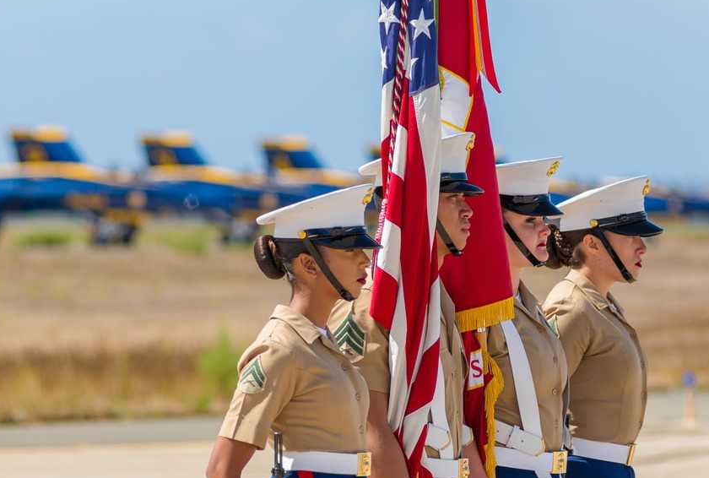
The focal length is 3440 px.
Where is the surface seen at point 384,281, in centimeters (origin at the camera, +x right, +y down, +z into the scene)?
(9, 13, 1054)

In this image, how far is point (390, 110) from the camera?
1129cm

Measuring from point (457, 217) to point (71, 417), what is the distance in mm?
24553

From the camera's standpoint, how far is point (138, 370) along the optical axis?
4400cm

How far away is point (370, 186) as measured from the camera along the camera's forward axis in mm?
10312

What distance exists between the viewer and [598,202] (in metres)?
12.3

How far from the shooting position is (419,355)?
10.5 m

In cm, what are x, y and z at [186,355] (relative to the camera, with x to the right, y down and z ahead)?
(-232, 161, 4778)

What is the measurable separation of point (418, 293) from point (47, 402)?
26632 millimetres

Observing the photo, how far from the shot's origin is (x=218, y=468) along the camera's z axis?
29.6 ft

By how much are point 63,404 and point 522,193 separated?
83.4 ft

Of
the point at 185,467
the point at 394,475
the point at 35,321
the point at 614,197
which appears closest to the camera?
the point at 394,475

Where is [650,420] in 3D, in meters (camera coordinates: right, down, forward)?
(2.93, 1.80, 34.04)

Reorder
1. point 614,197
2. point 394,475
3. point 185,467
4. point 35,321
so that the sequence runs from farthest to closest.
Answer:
1. point 35,321
2. point 185,467
3. point 614,197
4. point 394,475

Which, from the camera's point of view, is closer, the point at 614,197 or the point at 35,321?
the point at 614,197

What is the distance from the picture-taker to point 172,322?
3046 inches

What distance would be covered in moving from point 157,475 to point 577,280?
1416 centimetres

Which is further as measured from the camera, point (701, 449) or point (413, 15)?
point (701, 449)

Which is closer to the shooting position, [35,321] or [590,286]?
[590,286]

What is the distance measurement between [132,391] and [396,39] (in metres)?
28.9

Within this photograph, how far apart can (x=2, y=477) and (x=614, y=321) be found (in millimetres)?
14012

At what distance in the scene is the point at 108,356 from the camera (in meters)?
47.2

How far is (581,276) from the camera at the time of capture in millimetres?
12414
